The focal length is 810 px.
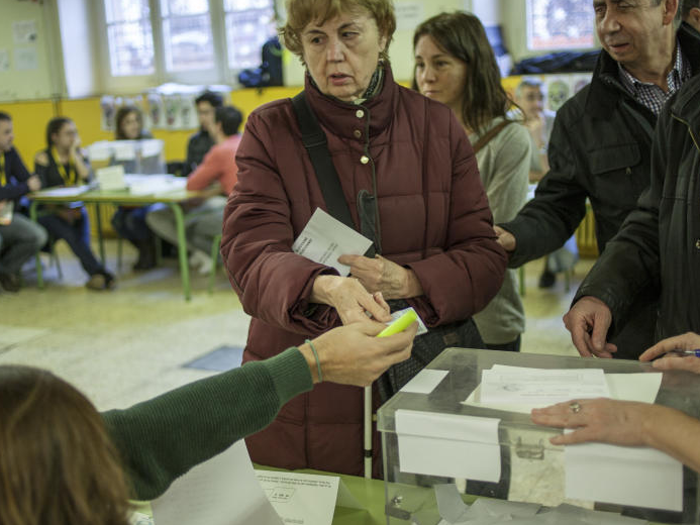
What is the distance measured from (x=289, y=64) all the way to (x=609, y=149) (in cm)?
551

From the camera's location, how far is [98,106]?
8.09m

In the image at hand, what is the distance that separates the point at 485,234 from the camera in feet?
5.63

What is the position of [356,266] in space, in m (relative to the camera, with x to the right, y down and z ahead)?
(0.01, 0.01, 1.55)

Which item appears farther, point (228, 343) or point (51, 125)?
point (51, 125)

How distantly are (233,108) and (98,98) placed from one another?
250 cm

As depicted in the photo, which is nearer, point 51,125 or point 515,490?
point 515,490

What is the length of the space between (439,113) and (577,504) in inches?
35.3

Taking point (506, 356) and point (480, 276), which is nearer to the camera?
point (506, 356)

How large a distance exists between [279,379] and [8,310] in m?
5.38

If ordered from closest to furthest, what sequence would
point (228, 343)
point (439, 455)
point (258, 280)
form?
point (439, 455)
point (258, 280)
point (228, 343)

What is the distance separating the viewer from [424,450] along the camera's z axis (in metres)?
1.07

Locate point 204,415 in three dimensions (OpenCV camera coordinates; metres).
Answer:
(-0.19, 0.20, 1.09)

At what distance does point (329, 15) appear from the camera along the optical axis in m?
1.63

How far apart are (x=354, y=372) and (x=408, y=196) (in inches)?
19.9

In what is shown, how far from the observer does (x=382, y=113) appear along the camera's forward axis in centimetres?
165

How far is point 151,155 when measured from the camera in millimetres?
6922

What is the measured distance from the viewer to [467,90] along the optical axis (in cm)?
259

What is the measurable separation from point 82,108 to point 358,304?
7.42 m

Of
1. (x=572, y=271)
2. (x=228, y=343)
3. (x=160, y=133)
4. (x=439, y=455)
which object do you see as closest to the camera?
(x=439, y=455)

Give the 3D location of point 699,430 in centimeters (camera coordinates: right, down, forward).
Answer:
(37, 18, 87)

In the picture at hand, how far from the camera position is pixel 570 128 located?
2080 millimetres
